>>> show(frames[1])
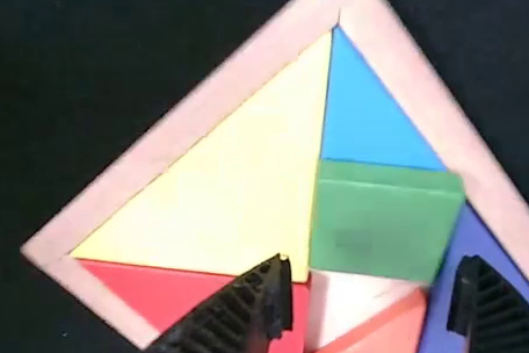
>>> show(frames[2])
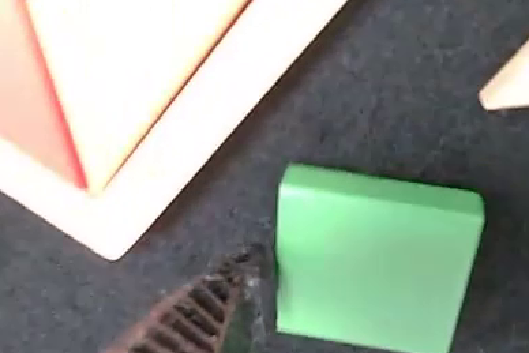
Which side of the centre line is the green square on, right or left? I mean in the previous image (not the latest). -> right
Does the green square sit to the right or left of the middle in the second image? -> right
